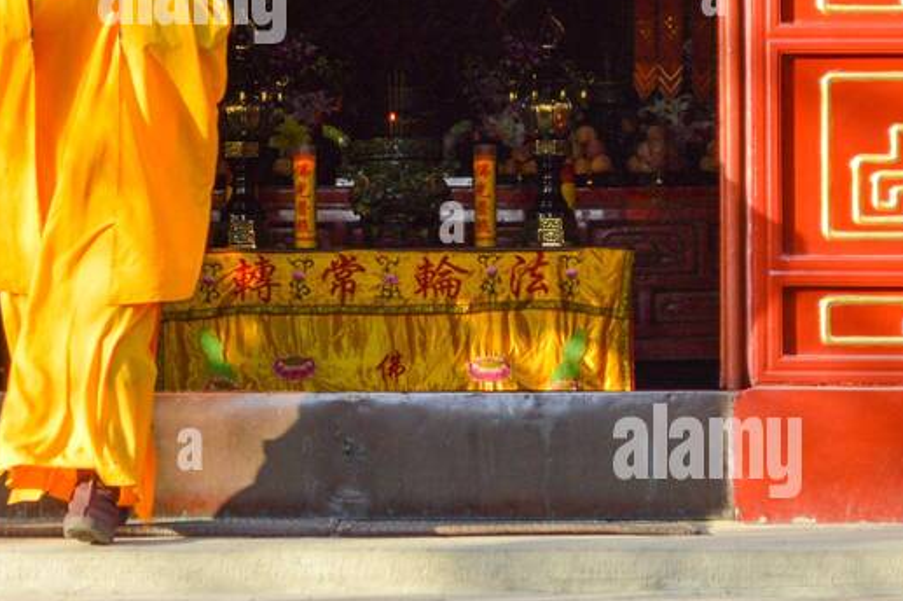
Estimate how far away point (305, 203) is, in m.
9.953
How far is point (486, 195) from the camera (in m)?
10.227
